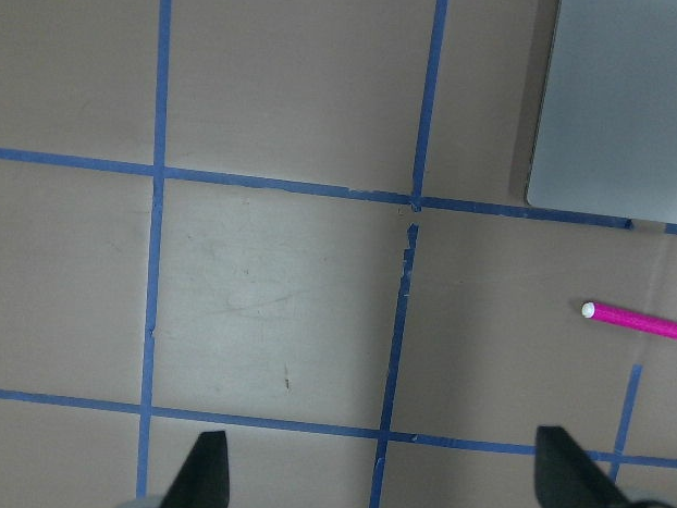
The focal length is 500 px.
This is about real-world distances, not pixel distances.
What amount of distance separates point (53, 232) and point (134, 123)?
130mm

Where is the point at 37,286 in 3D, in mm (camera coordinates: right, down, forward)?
(-291, 32, 488)

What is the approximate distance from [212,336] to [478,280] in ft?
0.87

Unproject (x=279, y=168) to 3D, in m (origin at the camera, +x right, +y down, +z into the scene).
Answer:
(-0.055, -0.080, 0.468)

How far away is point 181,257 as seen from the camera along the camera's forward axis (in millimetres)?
482

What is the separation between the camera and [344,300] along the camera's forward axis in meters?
0.49

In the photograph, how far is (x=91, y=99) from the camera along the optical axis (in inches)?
18.02

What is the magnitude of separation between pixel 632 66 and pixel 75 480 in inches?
26.47

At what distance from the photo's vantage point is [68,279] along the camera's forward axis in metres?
0.49

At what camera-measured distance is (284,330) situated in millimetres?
495

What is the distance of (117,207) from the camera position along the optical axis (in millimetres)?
474

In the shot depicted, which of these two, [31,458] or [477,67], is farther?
[31,458]

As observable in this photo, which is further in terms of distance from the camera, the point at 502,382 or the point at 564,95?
the point at 502,382

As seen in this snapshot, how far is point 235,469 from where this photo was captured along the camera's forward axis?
52.0cm

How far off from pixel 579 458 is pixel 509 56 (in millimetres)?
409

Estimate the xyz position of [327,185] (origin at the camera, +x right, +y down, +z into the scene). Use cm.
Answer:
(-1.1, -6.4, 47.0)

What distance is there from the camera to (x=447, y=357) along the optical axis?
499mm

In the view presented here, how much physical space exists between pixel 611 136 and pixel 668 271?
14.5 centimetres

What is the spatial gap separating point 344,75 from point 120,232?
255 millimetres

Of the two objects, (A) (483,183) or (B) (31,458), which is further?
(B) (31,458)

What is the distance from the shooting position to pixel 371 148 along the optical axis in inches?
18.30
